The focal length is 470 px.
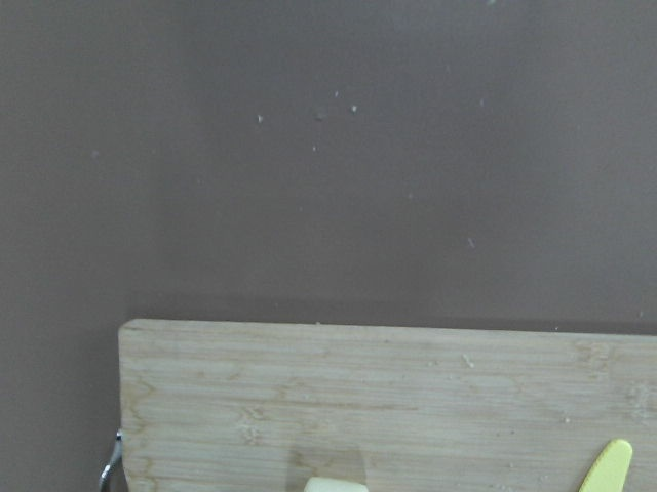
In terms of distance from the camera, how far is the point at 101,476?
28.0cm

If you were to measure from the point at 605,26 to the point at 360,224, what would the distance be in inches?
6.24

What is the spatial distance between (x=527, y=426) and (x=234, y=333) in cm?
15.8

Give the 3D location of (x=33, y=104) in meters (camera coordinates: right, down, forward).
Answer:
(-0.165, -0.079, 0.264)

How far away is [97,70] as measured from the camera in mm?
259

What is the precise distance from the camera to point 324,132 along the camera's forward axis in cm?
25.3

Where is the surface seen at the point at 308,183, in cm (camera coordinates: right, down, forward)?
(-1.2, -3.3, 25.7)

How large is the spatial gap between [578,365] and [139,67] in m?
0.278

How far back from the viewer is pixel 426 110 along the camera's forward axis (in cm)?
24.8

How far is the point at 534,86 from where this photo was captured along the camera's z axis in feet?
0.797

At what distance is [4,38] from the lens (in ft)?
0.859

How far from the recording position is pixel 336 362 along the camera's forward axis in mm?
247

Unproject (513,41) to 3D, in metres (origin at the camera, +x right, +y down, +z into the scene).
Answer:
(0.094, -0.104, 0.242)

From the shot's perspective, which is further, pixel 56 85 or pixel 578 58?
pixel 56 85

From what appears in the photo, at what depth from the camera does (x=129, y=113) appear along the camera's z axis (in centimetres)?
26.0

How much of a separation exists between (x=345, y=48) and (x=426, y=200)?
0.090 meters

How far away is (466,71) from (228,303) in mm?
178

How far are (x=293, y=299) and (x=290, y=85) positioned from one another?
0.116 metres

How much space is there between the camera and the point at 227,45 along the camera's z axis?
0.830 ft
